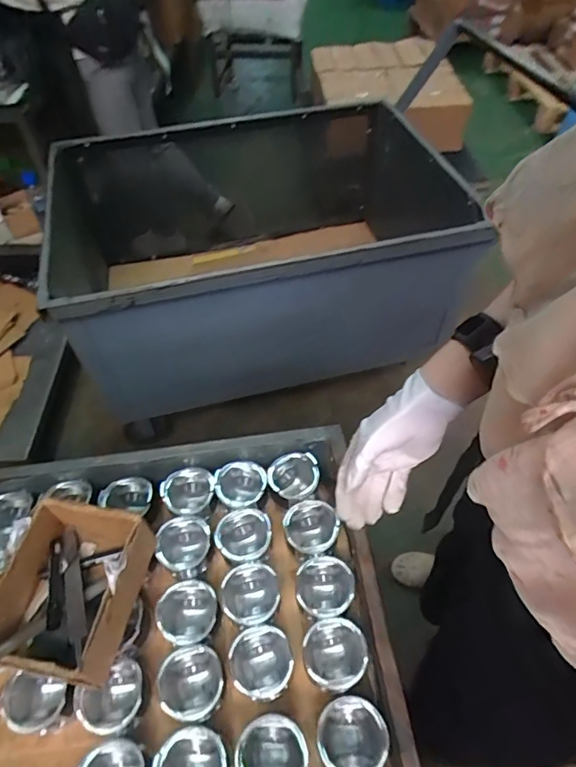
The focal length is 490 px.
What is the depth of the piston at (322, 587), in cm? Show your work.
Edge pixels: (325, 555), (325, 618)
Actual span ≈ 9.2 cm
Span in pixels = 618 - 555 = 63 px
Distance = focal length · actual span / span in pixels = 490 · 9.2 / 63 = 71.6 cm
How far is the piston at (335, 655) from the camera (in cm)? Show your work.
Edge pixels: (335, 618), (335, 693)
Actual span ≈ 10.4 cm
Span in pixels = 693 - 618 = 75 px
Distance = focal length · actual span / span in pixels = 490 · 10.4 / 75 = 67.9 cm
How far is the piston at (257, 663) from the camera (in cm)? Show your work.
Edge pixels: (263, 624), (263, 701)
Actual span ≈ 10.6 cm
Span in pixels = 701 - 624 = 77 px
Distance = focal length · actual span / span in pixels = 490 · 10.6 / 77 = 67.5 cm
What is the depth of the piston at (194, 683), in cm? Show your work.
Edge pixels: (190, 646), (189, 722)
Actual span ≈ 10.2 cm
Span in pixels = √((190 - 189)² + (722 - 646)²) = 76 px
Distance = focal length · actual span / span in pixels = 490 · 10.2 / 76 = 65.8 cm
